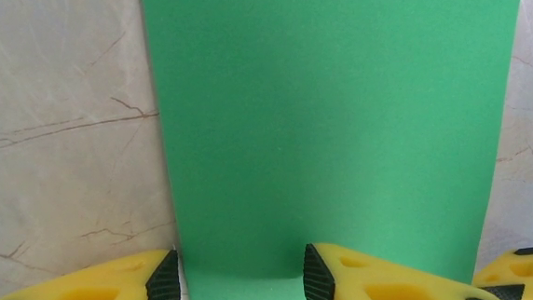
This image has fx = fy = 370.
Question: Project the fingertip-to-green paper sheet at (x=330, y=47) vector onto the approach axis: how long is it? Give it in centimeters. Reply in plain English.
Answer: It's 2.6 centimetres.

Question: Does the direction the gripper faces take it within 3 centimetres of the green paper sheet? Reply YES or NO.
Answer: NO.

